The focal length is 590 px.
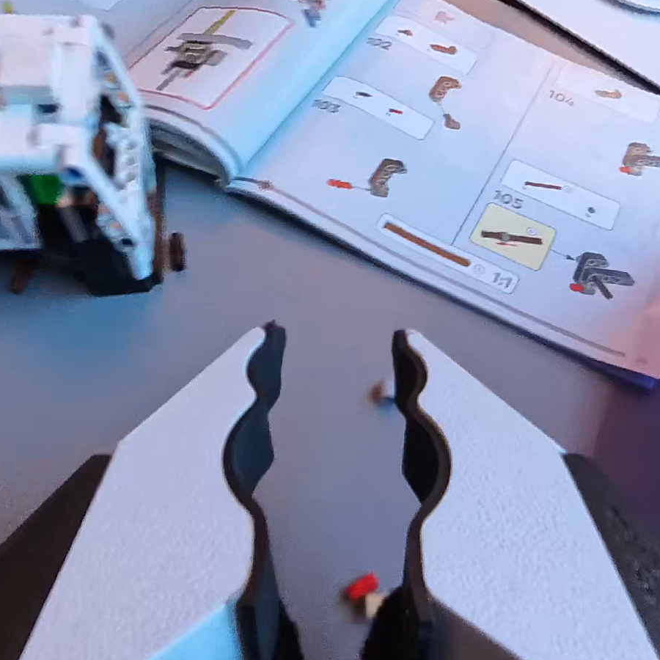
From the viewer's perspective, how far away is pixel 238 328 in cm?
22.8

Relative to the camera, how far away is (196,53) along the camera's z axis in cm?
28.1

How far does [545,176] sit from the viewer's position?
28.3 centimetres

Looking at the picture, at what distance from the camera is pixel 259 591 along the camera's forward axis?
0.070 metres

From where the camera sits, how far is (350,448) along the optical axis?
0.670 ft

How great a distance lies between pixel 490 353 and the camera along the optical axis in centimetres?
23.1
